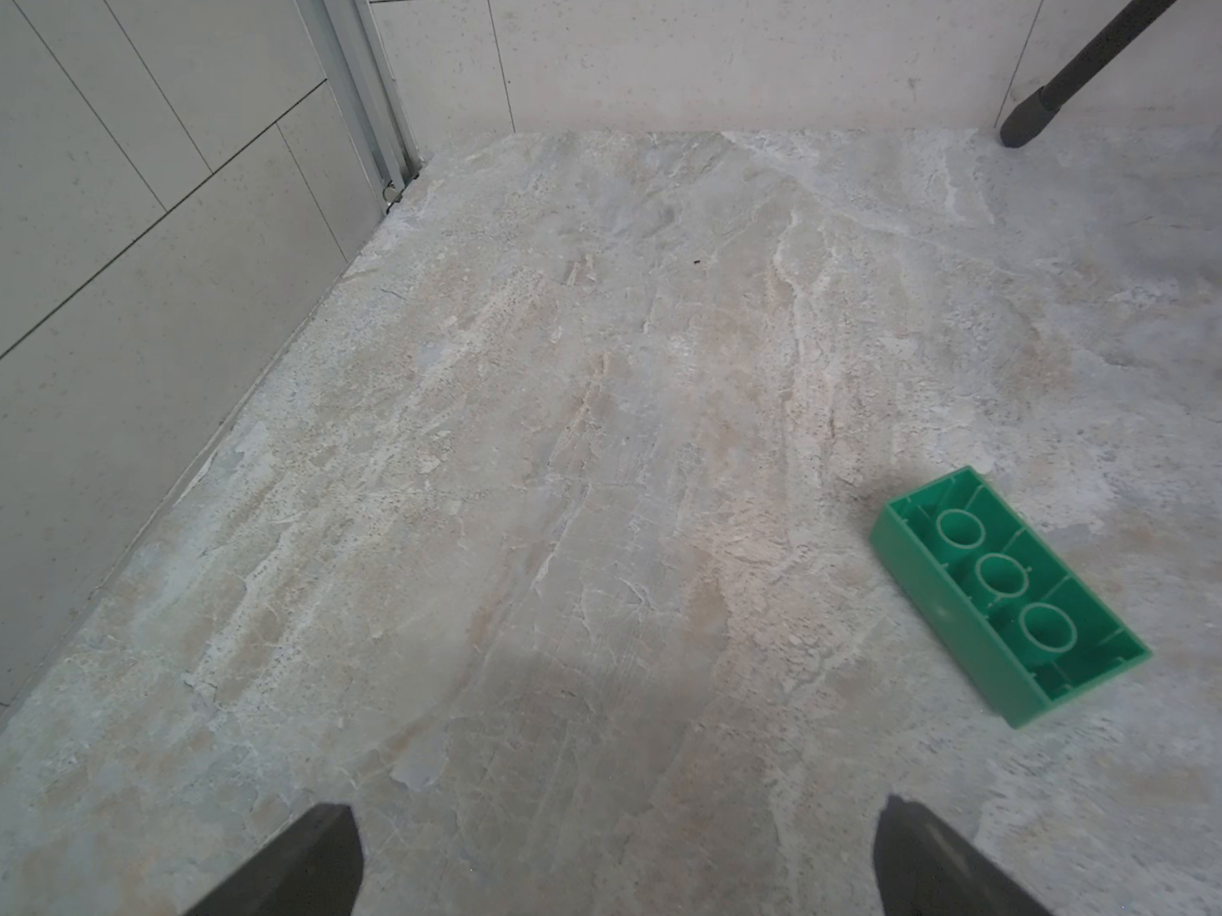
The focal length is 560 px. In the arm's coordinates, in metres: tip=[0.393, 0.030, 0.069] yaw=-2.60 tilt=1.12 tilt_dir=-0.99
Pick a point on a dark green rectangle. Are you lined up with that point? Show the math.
Dark green rectangle: pixel (1007, 589)
Spot straight below the gripper: (641, 865)
Error right in the picture ≈ 0.101 m
Error up in the picture ≈ 0.056 m
Picture right, in the arm's axes = (cos(yaw), sin(yaw)) = (cos(-2.60), sin(-2.60)) = (-0.857, -0.516)
Picture up, in the arm's axes = (-sin(yaw), cos(yaw)) = (0.516, -0.857)
Move = error right × picture right + error up × picture up = 0.101 × (-0.857, -0.516) + 0.056 × (0.516, -0.857) = (-0.058, -0.100) m
Goal = tip + move = (0.393, 0.030) + (-0.058, -0.100) = (0.335, -0.070) m
Distance to move = √((-0.058)² + (-0.100)²) = 0.116 m
Lined up (within 0.02 m)? 0.116 ≥ 0.02, so no
